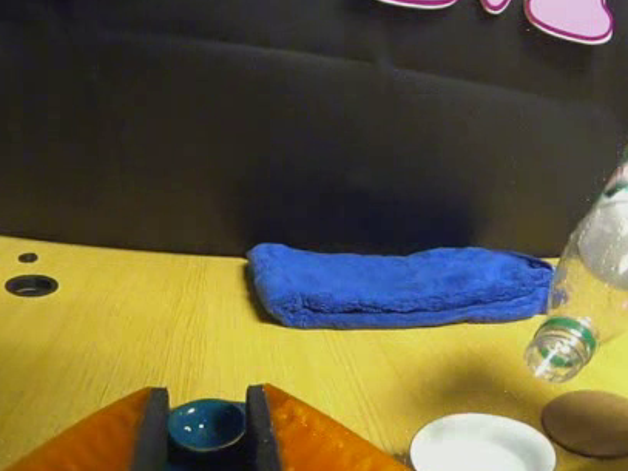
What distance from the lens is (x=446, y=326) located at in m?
0.49

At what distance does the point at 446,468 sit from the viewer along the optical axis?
0.780 feet

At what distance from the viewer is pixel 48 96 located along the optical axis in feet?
1.43

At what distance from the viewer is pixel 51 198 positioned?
0.52m

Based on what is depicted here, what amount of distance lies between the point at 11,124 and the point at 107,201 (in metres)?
0.15

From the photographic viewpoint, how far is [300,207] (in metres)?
0.57

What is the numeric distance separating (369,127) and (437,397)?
1.031 feet

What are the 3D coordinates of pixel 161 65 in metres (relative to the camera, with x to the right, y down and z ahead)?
(-0.144, -0.184, 0.438)

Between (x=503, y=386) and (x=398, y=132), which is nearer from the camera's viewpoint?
(x=503, y=386)

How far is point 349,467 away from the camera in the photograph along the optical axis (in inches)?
4.12

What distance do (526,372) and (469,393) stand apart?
70 millimetres

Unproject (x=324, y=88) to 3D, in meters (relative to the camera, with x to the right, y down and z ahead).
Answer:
(0.014, -0.165, 0.484)

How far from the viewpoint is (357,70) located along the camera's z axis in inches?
18.82

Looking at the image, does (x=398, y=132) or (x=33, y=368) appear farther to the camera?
(x=398, y=132)

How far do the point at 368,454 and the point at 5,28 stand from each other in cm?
49.6

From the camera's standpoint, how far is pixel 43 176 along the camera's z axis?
1.633 feet

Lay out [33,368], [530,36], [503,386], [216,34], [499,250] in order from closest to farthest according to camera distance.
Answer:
[33,368], [503,386], [216,34], [530,36], [499,250]

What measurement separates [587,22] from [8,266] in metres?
0.75

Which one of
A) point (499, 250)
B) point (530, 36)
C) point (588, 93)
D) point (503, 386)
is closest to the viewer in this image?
point (503, 386)

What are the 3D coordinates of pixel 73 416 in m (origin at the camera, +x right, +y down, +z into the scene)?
(-0.146, 0.139, 0.278)

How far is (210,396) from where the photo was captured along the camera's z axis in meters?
0.34

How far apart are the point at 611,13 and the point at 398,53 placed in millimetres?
315

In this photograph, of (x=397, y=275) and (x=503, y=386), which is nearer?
(x=503, y=386)
